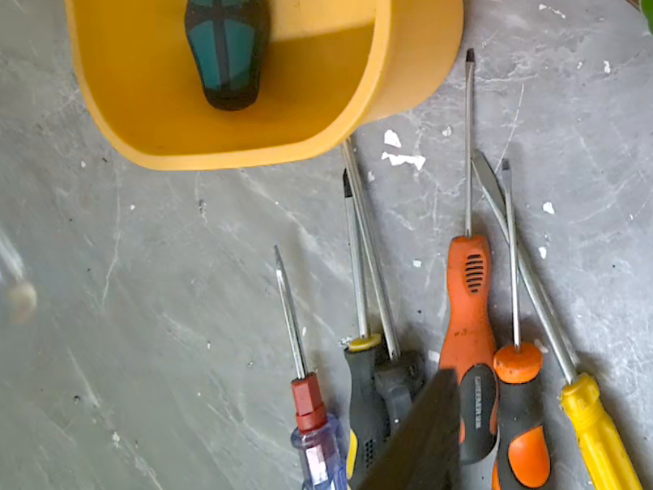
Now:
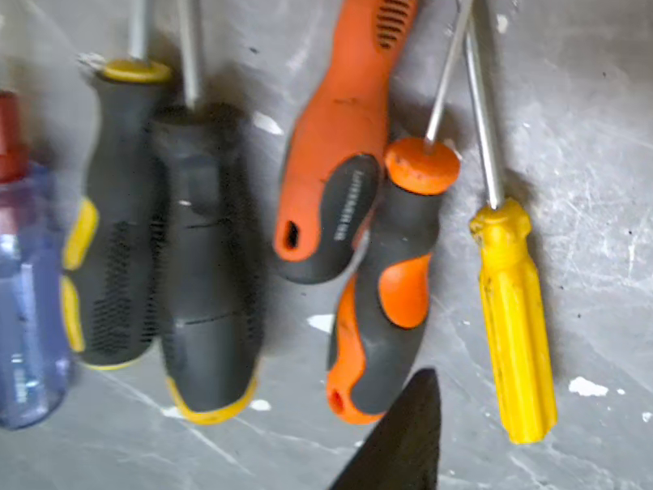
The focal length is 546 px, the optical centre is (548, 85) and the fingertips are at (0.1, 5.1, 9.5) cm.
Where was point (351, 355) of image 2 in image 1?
out of view
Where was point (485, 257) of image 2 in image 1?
[573, 422]
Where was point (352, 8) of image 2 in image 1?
[452, 273]
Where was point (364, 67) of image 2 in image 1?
[466, 307]
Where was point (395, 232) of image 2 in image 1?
[509, 415]
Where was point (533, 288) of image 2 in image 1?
[614, 441]
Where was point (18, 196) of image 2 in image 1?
[323, 436]
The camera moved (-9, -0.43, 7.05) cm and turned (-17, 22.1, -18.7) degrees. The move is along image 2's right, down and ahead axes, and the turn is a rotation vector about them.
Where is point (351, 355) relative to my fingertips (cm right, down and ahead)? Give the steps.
Match in image 1: out of view, so can't triangulate
Depth ≈ 15.9 cm
Right of the camera ≈ -5.8 cm
Down from the camera ≈ 7.4 cm
Offset = (right, down, depth) - fingertips = (-5.8, 7.4, 15.9) - (0.1, 5.1, 9.5) = (-5.9, 2.3, 6.4) cm
Between the fingers? no
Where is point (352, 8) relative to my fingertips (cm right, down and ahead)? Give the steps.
Match in image 1: (452, 273)
Lens distortion: small
Without the rotation = (452, 273) rotated by (17, -22.1, 18.7) degrees = (181, 40)
Shift in x = 181 - 352 = -171 px
Pixels from centre = 181 - 548 = -367 px
Depth = (focal length · move right - pixels from centre · move ahead) / shift = (546 · (-9) - (-367) · 7.05) / (-171) = (-4914 - (-2587.35)) / (-171) = -2326.65 / (-171) = 13.6 cm
Right of the camera = (x - centre x) · depth / focal length = (352 - 548) · 13.6 / 546 = -4.9 cm
Down from the camera = (y - centre y) · depth / focal length = (8 - 85) · 13.6 / 546 = -1.9 cm
Offset = (right, down, depth) - fingertips = (-4.9, -1.9, 13.6) - (0.1, 5.1, 9.5) = (-5.0, -7.0, 4.1) cm
Between the fingers? no
